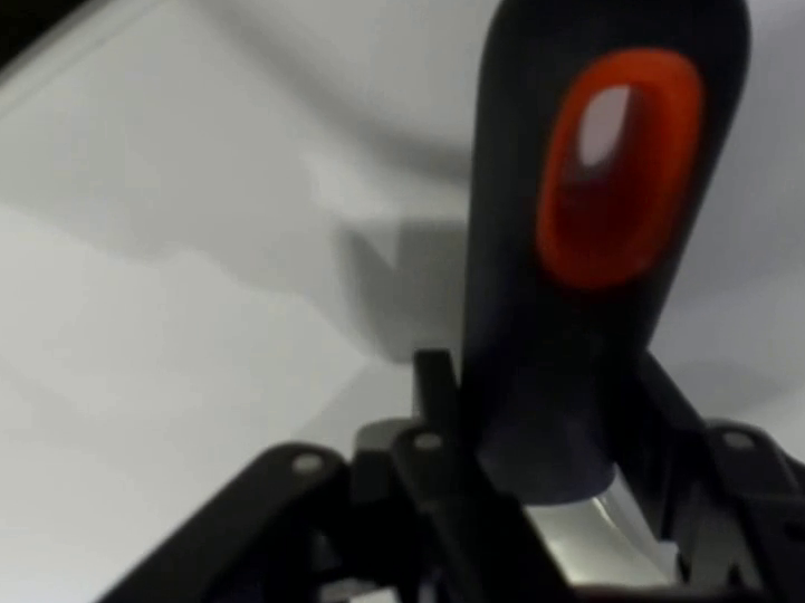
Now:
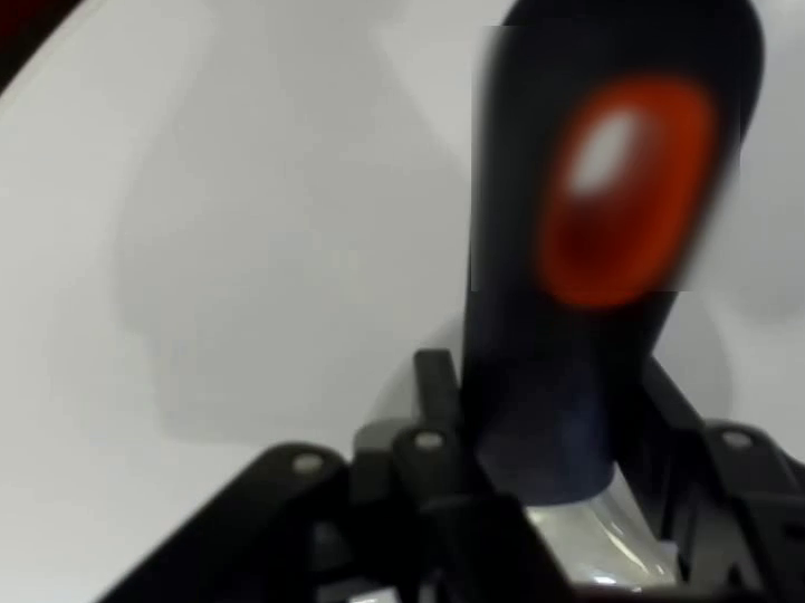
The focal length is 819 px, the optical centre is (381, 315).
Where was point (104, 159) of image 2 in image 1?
out of view
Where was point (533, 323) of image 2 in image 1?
moved
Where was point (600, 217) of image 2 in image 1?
moved
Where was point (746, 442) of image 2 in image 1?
on the gripper
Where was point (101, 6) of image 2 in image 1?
out of view
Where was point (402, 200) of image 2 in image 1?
[365, 407]
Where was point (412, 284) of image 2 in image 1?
hidden
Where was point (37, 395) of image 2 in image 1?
out of view
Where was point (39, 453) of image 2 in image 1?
out of view
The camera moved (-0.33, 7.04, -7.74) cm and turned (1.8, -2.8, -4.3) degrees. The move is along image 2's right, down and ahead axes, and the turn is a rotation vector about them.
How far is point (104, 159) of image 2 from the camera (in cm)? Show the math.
Same point in image 1: out of view, so can't triangulate
Estimated depth: about 28.7 cm
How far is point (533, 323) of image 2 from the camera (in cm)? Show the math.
Same point in image 1: it moved, so can't triangulate
Estimated depth: about 13.5 cm
